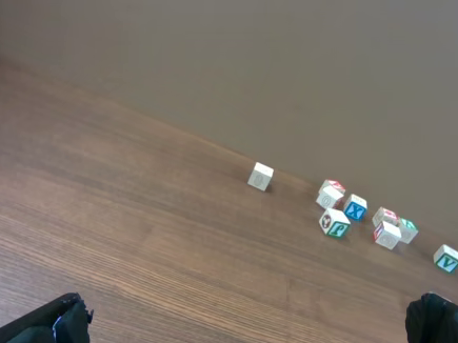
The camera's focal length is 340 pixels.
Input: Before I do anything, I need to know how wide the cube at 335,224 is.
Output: Approx. 1.7 in
